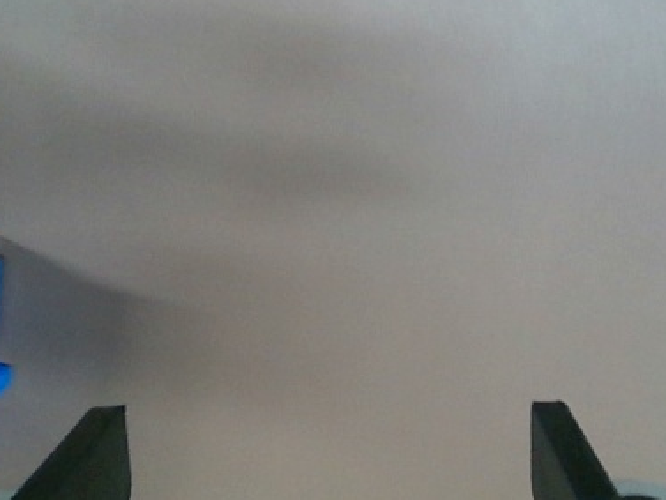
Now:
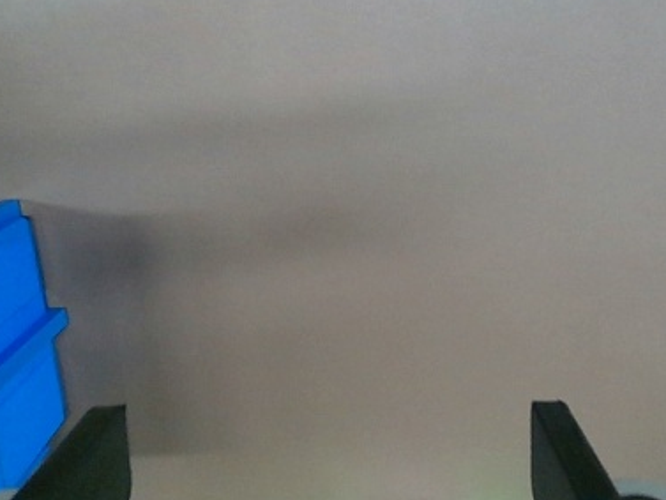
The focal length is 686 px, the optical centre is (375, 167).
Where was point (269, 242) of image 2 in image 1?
[269, 371]
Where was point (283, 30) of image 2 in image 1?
[363, 150]
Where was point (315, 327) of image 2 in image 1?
[290, 475]
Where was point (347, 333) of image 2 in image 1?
[324, 492]
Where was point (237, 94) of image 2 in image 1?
[286, 202]
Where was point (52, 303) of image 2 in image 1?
out of view
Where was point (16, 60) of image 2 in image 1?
[40, 83]
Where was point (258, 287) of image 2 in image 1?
[240, 414]
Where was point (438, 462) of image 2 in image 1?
out of view
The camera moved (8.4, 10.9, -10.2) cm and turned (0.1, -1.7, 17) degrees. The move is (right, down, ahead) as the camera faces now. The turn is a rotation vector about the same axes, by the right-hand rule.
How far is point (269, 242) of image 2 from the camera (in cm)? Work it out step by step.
Same point in image 1: (269, 371)
Lens distortion: small
Without the rotation = (269, 371) rotated by (-0.1, 1.7, -17) degrees = (354, 391)
Shift in y = 391 - 242 = 149 px
Pixels from centre = 391 - 167 = 224 px
Depth = (focal length · move down - pixels from centre · move ahead) / shift = (686 · 10.9 - 224 · (-10.2)) / 149 = (7477.4 - (-2284.8)) / 149 = 9762.2 / 149 = 65.5 cm
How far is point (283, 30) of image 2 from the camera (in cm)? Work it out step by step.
Same point in image 1: (363, 150)
Lens distortion: small
Without the rotation = (363, 150) rotated by (-0.1, 1.7, -17) degrees = (379, 152)
Shift in y = 152 - 30 = 122 px
Pixels from centre = 152 - 167 = -15 px
Depth = (focal length · move down - pixels from centre · move ahead) / shift = (686 · 10.9 - (-15) · (-10.2)) / 122 = (7477.4 - 153) / 122 = 7324.4 / 122 = 60.0 cm
